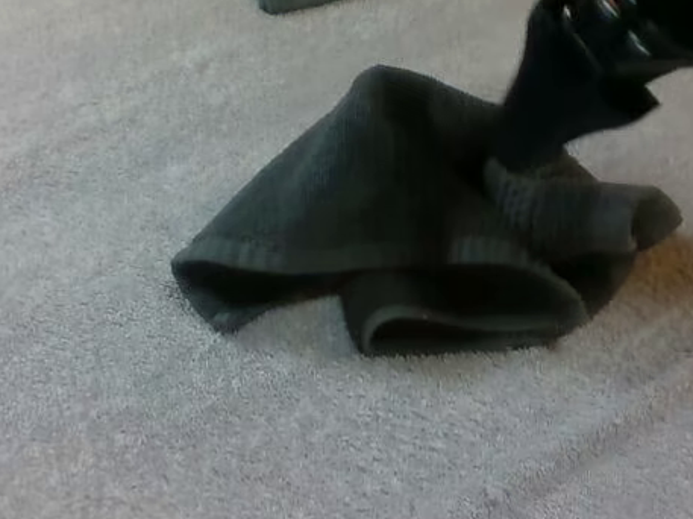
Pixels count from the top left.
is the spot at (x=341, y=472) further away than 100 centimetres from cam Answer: No.
